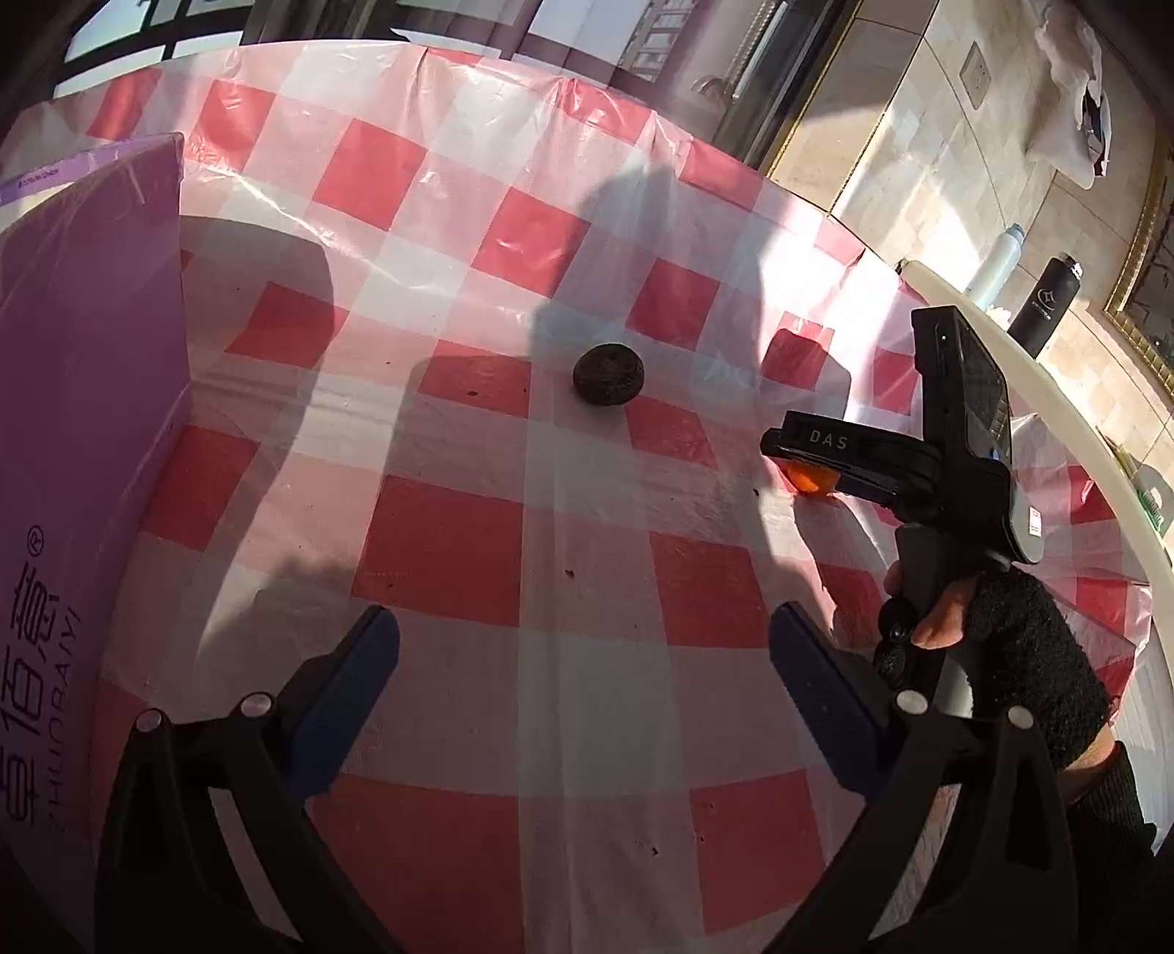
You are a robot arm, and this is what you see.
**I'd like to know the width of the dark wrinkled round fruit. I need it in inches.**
1.5 in

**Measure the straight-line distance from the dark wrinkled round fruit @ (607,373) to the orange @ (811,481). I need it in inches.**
5.8 in

